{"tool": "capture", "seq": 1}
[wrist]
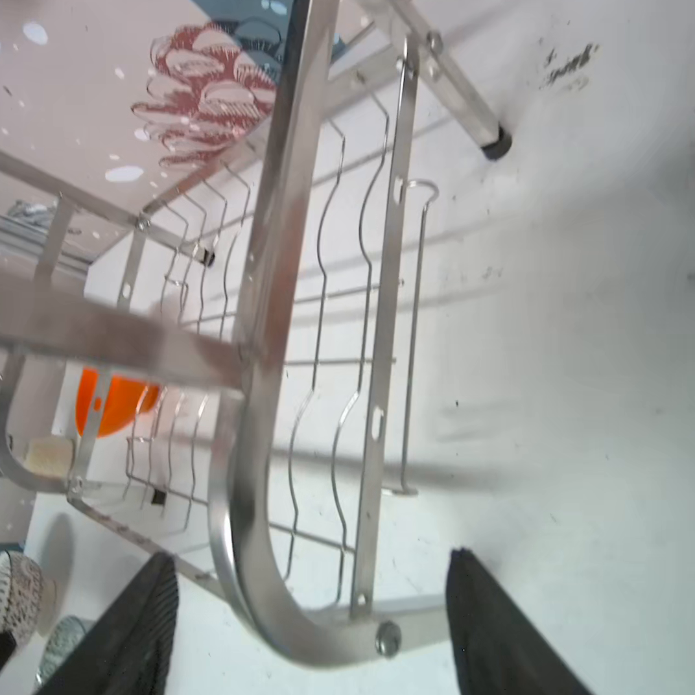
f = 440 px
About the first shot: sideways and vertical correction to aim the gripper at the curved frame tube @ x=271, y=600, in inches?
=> left 0, down 1
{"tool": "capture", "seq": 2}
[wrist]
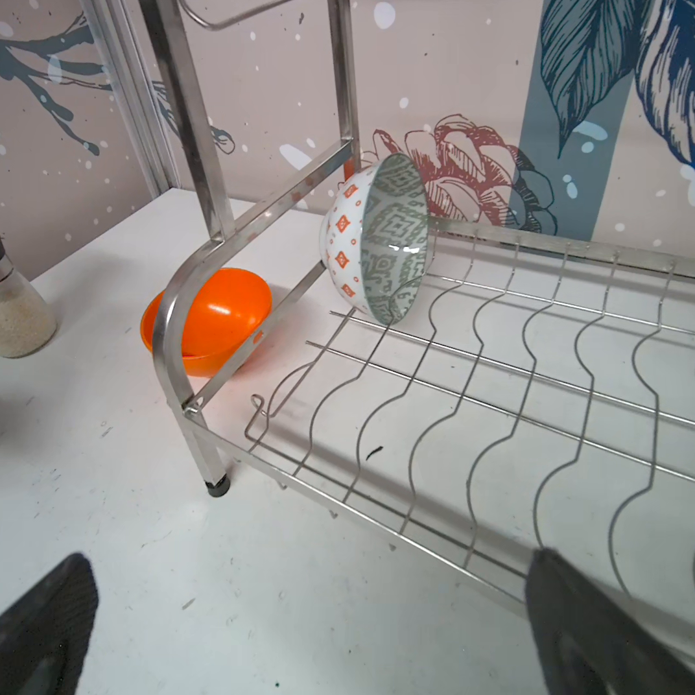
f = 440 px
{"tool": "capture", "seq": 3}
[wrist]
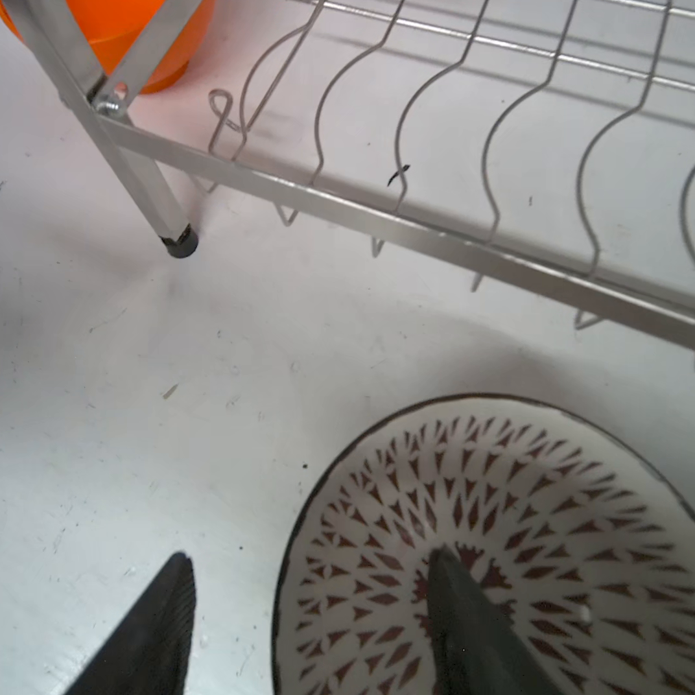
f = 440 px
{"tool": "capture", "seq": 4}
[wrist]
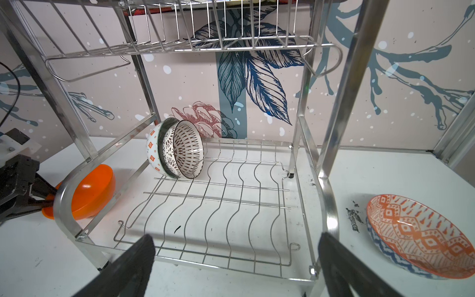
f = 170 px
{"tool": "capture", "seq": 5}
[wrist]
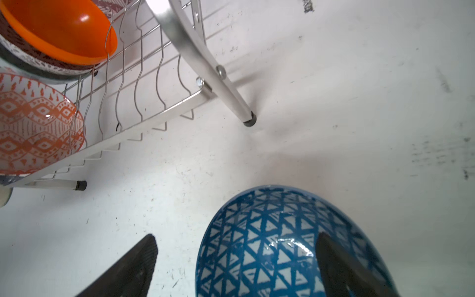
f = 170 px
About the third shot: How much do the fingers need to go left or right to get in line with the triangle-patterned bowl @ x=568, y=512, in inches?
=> right 3
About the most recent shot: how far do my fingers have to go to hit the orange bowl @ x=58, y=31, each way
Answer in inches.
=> left 10, up 5, forward 8
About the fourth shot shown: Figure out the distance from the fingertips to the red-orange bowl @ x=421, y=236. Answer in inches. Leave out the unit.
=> 14
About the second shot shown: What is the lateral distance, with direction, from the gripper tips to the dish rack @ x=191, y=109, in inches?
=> left 2
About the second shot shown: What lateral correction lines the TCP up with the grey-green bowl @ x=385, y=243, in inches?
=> right 3
